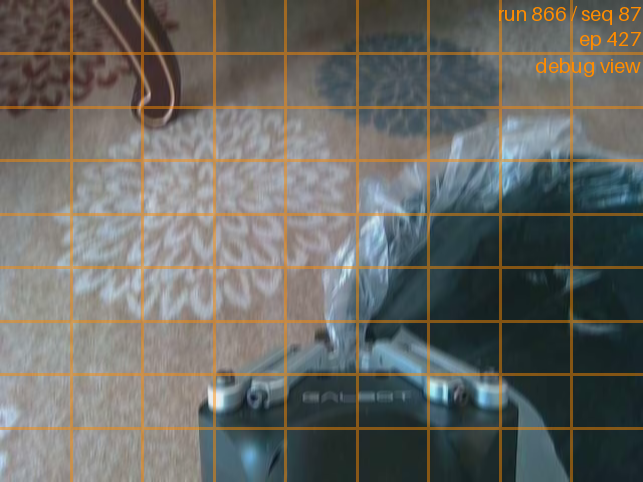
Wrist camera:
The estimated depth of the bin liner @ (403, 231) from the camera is 18.0 cm.
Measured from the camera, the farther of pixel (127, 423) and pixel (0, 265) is pixel (0, 265).
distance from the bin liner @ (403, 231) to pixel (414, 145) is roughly 54.5 cm
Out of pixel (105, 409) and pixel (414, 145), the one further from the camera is pixel (414, 145).
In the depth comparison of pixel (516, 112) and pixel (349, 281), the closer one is pixel (349, 281).
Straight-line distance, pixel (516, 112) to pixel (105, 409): 79.9 cm.
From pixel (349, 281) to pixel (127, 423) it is 37.9 cm.
